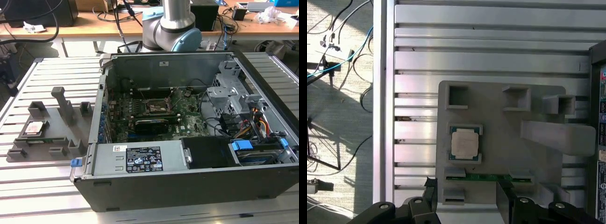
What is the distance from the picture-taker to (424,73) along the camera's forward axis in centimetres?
31.9

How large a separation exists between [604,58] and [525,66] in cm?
11.3

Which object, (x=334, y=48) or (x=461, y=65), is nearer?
(x=461, y=65)

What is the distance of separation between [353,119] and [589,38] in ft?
3.96

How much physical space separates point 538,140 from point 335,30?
53.21 inches

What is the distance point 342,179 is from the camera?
115.1 centimetres

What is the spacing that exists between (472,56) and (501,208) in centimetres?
25.0

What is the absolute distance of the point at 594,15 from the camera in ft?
1.05

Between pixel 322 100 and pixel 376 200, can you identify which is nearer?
pixel 376 200

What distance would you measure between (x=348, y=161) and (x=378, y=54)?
3.518 feet

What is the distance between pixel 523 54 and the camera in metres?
0.32

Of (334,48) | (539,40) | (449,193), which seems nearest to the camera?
(449,193)

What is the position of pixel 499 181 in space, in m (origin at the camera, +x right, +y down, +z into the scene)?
(0.034, 0.053, 0.145)

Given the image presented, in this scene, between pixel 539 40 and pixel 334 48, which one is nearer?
pixel 539 40

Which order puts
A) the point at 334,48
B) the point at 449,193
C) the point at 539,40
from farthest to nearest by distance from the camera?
the point at 334,48
the point at 539,40
the point at 449,193

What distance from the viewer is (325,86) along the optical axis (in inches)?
44.63

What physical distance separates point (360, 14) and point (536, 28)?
119.1cm

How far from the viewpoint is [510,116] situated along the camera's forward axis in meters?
0.31

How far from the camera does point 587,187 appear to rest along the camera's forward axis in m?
0.31

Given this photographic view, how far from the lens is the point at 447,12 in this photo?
12.40 inches

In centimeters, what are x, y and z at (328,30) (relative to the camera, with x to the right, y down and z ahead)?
(-78.5, -52.4, 113.0)

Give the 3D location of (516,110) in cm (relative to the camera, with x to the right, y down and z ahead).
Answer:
(9.0, -0.6, 27.4)

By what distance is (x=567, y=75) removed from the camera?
0.32 m
